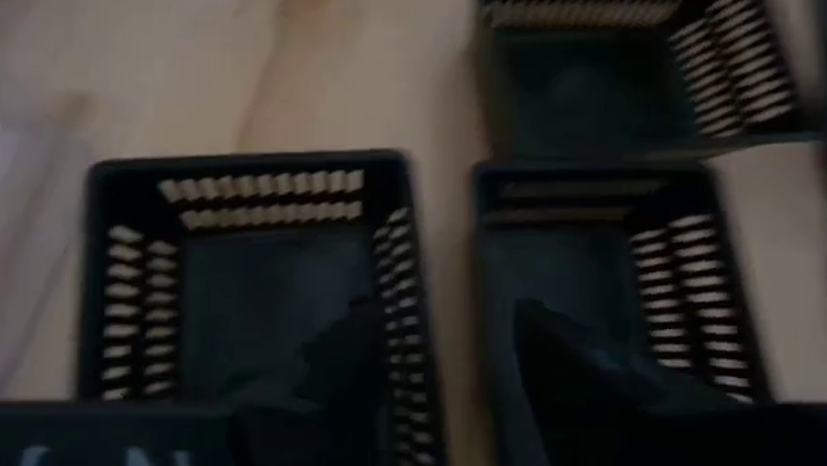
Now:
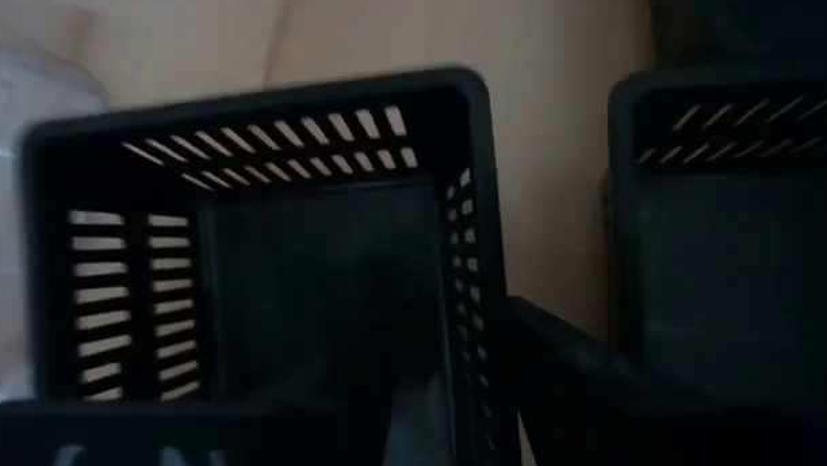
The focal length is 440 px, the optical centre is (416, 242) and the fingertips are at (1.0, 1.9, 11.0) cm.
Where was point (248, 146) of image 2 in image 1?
[241, 192]
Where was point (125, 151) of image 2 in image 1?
[156, 188]
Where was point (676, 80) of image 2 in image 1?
[505, 166]
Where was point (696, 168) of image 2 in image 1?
[519, 226]
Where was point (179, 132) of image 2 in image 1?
[197, 176]
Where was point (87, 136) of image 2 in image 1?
[141, 175]
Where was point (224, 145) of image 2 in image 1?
[224, 189]
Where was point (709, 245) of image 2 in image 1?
[535, 279]
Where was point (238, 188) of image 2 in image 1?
[215, 229]
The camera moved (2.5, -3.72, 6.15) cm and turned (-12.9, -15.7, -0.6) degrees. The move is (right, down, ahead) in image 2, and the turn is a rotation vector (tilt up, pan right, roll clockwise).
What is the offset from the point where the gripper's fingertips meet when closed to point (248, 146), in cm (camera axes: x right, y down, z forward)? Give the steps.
Match in image 1: (241, 192)
Lens distortion: small
Without the rotation = (241, 192) rotated by (12.9, 15.7, 0.6) degrees = (366, 93)
Shift in x = 366 - 248 = 118 px
Pixels from centre = 366 - 416 = -50 px
Depth = (focal length * move right - pixels from centre * move ahead) / shift = (440 * 2.5 - (-50) * 6.15) / 118 = (1100 - (-307.5)) / 118 = 1407.5 / 118 = 11.9 cm
Right of the camera = (x - centre x) * depth / focal length = (248 - 416) * 11.9 / 440 = -4.5 cm
Down from the camera = (y - centre y) * depth / focal length = (146 - 242) * 11.9 / 440 = -2.6 cm
From the fingertips = (right, down, depth) - fingertips = (-4.5, -2.6, 11.9) - (1.0, 1.9, 11.0) = (-5.5, -4.5, 0.9) cm
If I closed now, would that point be between the fingertips? no
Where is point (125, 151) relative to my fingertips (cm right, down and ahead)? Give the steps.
Match in image 1: (156, 188)
Lens distortion: small
Without the rotation = (156, 188) rotated by (12.9, 15.7, 0.6) degrees = (292, 93)
Shift in x = 292 - 125 = 167 px
Pixels from centre = 292 - 416 = -124 px
Depth = (focal length * move right - pixels from centre * move ahead) / shift = (440 * 2.5 - (-124) * 6.15) / 167 = (1100 - (-762.6)) / 167 = 1862.6 / 167 = 11.2 cm
Right of the camera = (x - centre x) * depth / focal length = (125 - 416) * 11.2 / 440 = -7.4 cm
Down from the camera = (y - centre y) * depth / focal length = (151 - 242) * 11.2 / 440 = -2.3 cm
From the fingertips = (right, down, depth) - fingertips = (-7.4, -2.3, 11.2) - (1.0, 1.9, 11.0) = (-8.4, -4.2, 0.2) cm
If I closed now, would that point be between the fingertips? no
